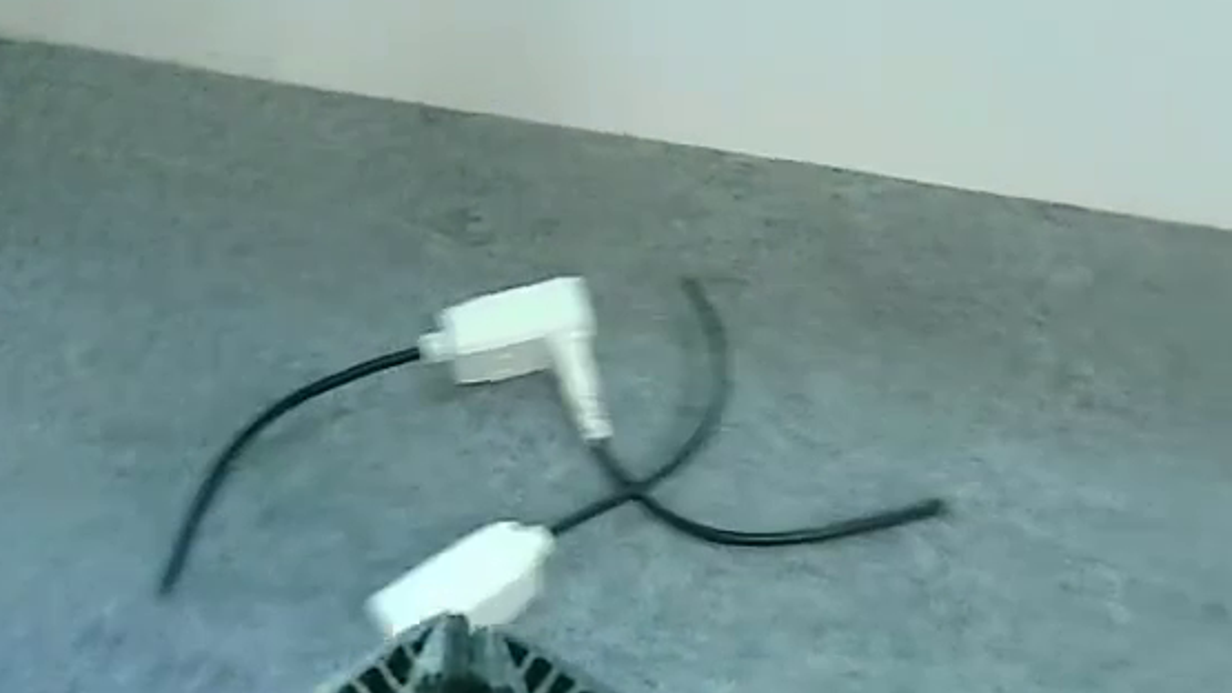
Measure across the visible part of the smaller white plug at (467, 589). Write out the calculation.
True size ≈ 5.8 cm
Edge pixels: (390, 636), (554, 538)
Size in pixels = √((554 − 390)² + (636 − 538)²) = 191 px
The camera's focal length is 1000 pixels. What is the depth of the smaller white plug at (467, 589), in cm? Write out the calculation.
Distance from the camera = focal length × true size / size in pixels = 1000 × 5.8 / 191 = 30.4 cm
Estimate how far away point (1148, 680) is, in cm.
30.0
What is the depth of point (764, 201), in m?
0.411
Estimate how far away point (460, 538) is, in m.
0.333
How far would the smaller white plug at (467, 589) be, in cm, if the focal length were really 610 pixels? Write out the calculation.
Distance from the camera = focal length × true size / size in pixels = 610 × 5.8 / 191 = 18.5 cm
